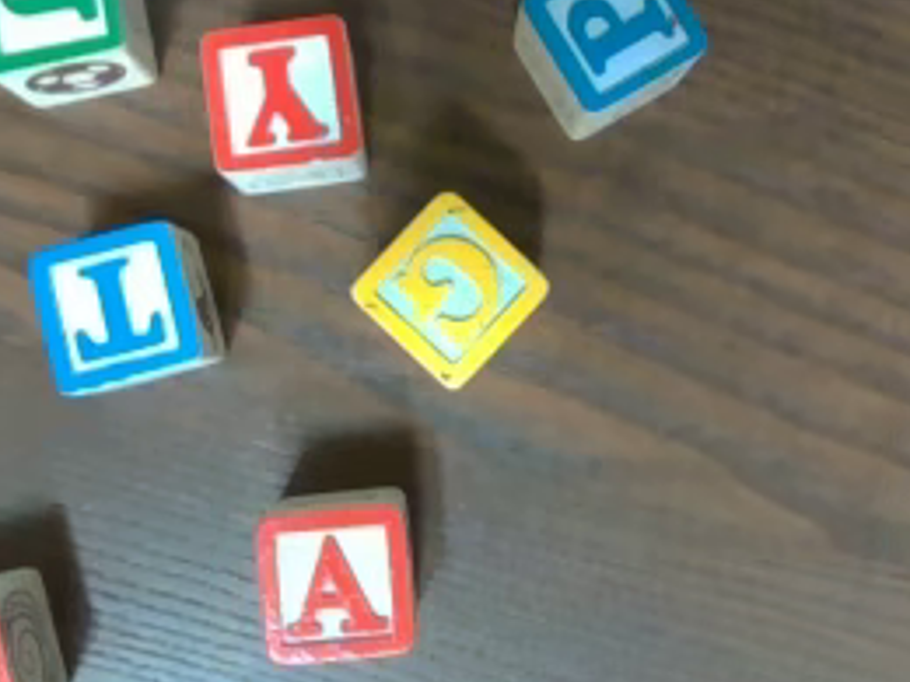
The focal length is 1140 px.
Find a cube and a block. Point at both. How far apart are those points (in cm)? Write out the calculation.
Cube: pixel (453, 288), depth: about 23.2 cm
Block: pixel (610, 36), depth: about 23.5 cm
Offset in the image plane: about 6.1 cm
Depth offset = 23.5 - 23.2 = 0.3 cm
Distance = sqrt(offset in the image plane^2 + depth offset^2) = sqrt(6.1^2 + 0.3^2) = 6.1 cm
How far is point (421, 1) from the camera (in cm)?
26.6
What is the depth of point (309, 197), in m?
0.264
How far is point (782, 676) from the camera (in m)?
0.259
